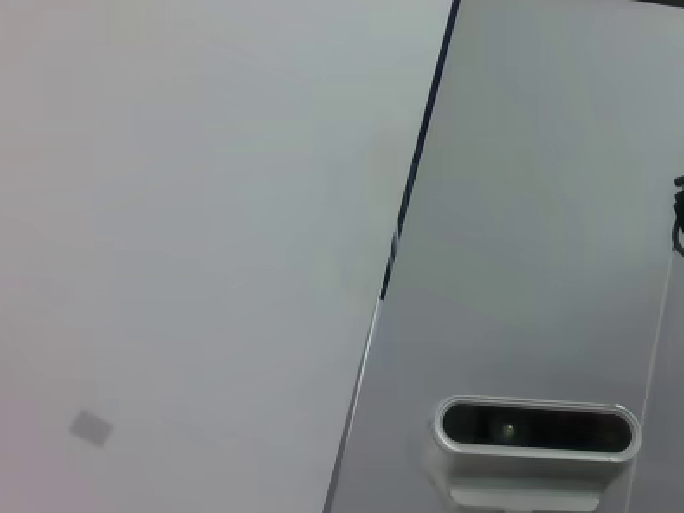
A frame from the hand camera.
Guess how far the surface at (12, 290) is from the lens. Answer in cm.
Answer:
It's roughly 89.8 cm from the lens.
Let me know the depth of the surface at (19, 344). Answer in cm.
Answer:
It's roughly 89.1 cm from the lens.
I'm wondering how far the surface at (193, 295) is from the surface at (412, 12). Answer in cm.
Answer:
It comes to 34.6 cm.
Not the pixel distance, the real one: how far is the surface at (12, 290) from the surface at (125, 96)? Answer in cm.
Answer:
Somewhere around 19.4 cm.
